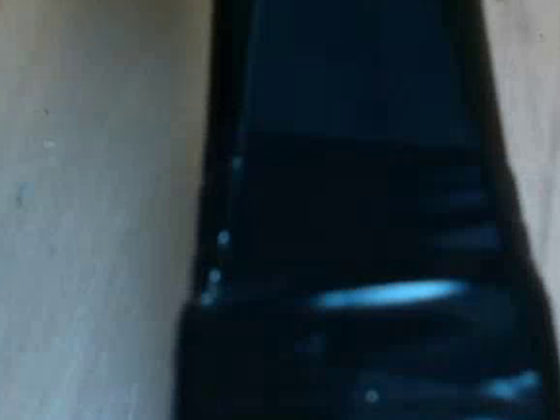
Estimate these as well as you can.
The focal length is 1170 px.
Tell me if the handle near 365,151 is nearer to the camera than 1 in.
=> no
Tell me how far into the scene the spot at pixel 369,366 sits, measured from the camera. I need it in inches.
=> 3.1 in
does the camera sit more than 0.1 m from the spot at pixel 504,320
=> no
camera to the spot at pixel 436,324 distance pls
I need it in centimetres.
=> 8.0 cm
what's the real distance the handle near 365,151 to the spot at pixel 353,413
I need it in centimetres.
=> 2.0 cm
